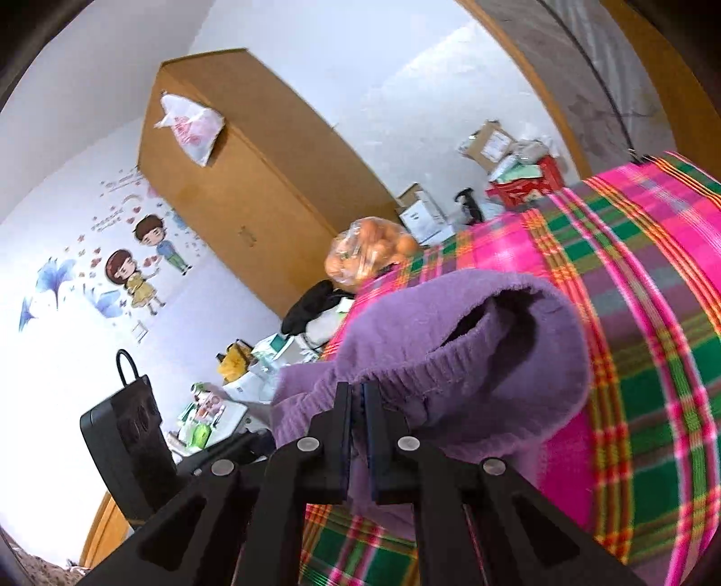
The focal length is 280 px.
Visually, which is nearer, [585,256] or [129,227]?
[585,256]

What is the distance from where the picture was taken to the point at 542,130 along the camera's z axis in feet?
2.598

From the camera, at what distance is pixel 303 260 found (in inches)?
48.00

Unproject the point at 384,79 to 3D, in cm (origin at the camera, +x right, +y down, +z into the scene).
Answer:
(12.5, -109.9, 92.6)

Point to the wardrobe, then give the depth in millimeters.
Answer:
(253, 180), 980 millimeters

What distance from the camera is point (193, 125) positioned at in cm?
73.3

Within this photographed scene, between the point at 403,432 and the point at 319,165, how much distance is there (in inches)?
48.34

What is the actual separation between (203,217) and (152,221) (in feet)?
1.271

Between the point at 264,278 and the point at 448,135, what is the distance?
1207mm

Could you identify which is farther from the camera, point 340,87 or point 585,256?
point 340,87

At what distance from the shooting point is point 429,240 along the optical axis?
50.77 inches

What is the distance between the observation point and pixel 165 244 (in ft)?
4.306

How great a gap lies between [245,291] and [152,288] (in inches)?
23.32

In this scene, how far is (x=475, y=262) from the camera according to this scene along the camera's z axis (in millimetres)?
386

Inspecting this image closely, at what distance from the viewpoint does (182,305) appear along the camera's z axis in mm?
1337

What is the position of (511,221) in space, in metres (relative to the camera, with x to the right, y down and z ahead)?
(0.256, -0.158, 0.388)

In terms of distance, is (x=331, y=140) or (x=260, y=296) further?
(x=260, y=296)

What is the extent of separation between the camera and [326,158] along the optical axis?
1.123 metres
